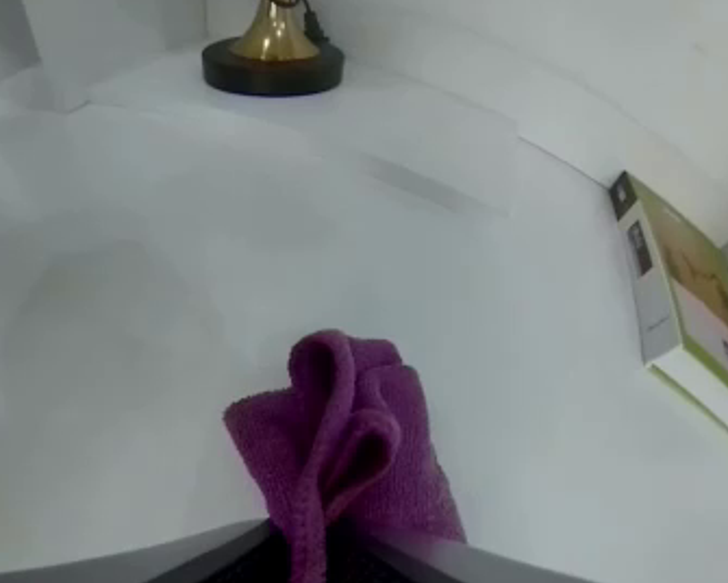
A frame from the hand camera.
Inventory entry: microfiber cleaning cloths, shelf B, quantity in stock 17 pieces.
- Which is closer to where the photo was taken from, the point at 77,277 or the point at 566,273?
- the point at 77,277
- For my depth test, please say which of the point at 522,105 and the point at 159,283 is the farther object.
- the point at 522,105
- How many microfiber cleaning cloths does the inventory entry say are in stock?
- 17 pieces
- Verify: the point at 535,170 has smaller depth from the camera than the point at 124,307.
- nope
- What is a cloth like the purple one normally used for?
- Wiping or cleaning surfaces
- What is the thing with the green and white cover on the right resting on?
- It is resting on the white surface.
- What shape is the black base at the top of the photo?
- The black base is round, like a flat disc.
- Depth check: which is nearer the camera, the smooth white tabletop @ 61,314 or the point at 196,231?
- the smooth white tabletop @ 61,314
